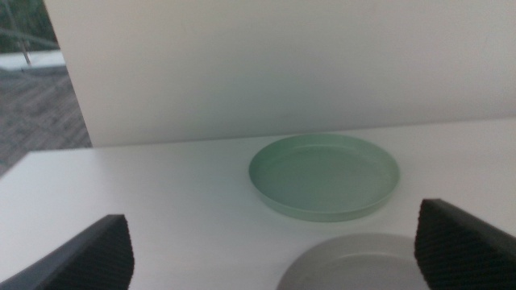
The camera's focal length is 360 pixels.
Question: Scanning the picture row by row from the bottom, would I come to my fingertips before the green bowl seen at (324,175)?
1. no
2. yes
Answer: 2.

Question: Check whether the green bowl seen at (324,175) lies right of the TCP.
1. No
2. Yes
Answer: 2.

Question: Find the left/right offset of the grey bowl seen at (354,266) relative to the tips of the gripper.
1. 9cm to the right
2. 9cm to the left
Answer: 1.

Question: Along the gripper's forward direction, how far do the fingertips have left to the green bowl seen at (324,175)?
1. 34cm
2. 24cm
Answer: 1.

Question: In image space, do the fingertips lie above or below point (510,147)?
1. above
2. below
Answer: 2.

